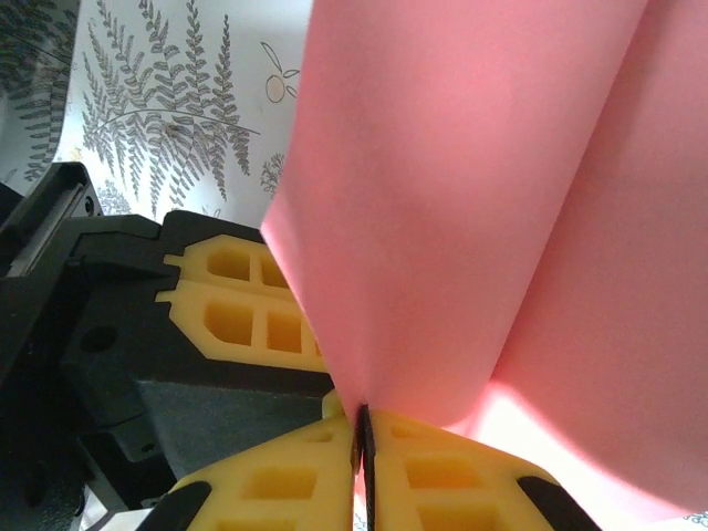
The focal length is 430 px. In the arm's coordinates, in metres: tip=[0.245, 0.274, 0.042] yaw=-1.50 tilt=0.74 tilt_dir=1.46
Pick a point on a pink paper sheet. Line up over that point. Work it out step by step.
Pink paper sheet: at (446, 122)
Spot straight below the gripper: (441, 367)
Error right in the picture ≈ 0.007 m
Error up in the picture ≈ 0.063 m
Picture right, in the arm's axes = (cos(yaw), sin(yaw)) = (cos(-1.50), sin(-1.50)) = (0.071, -0.997)
Picture up, in the arm's axes = (-sin(yaw), cos(yaw)) = (0.997, 0.071)
Move = error right · picture right + error up · picture up = 0.007 · (0.071, -0.997) + 0.063 · (0.997, 0.071) = (0.063, -0.003) m
Target = tip + move = (0.245, 0.274) + (0.063, -0.003) = (0.308, 0.271) m
Distance to move = √(0.063² + (-0.003)²) = 0.063 m
Lined up already (within 0.02 m)? 0.063 ≥ 0.02, so no
